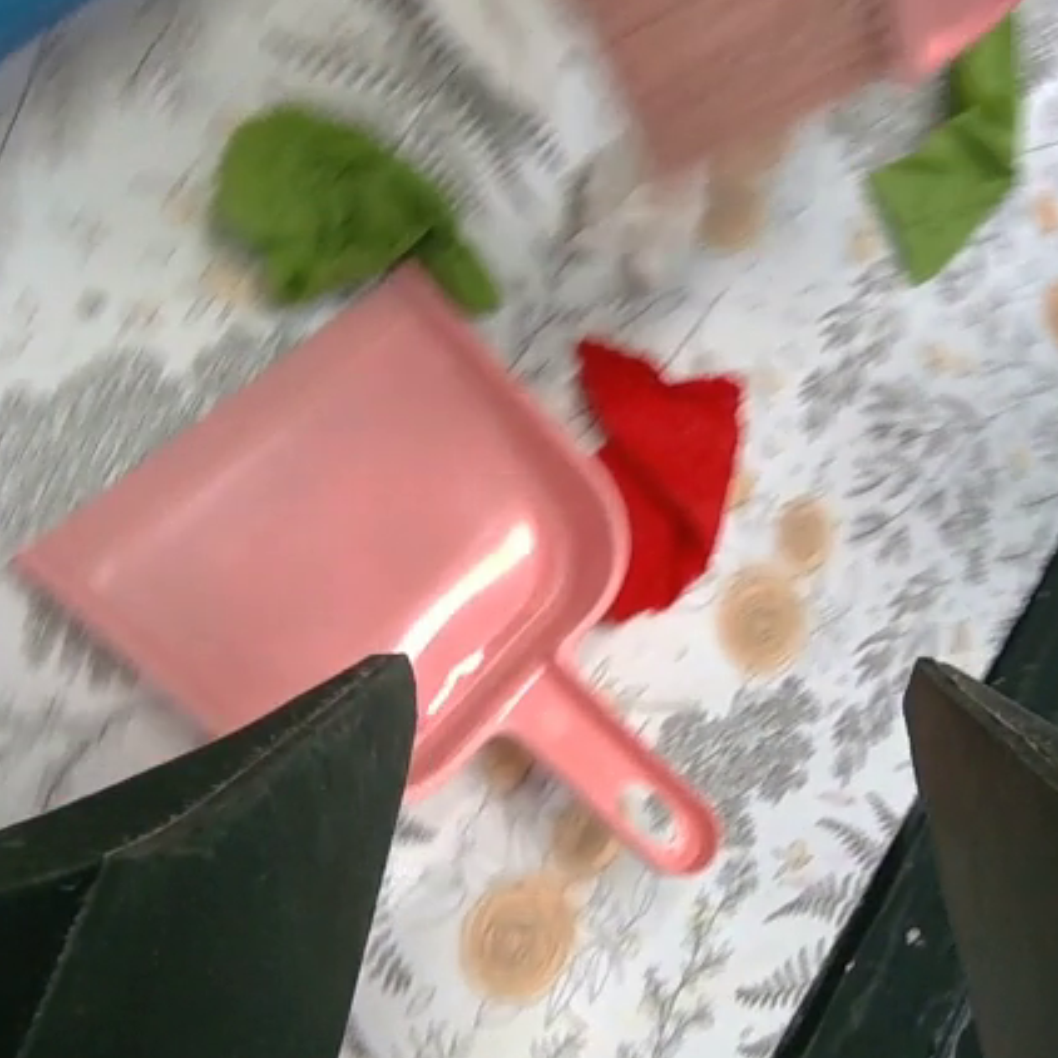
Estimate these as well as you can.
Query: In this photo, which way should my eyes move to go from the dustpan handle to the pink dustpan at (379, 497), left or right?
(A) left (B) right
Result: (A)
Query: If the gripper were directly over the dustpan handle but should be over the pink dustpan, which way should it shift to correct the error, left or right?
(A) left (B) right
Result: (A)
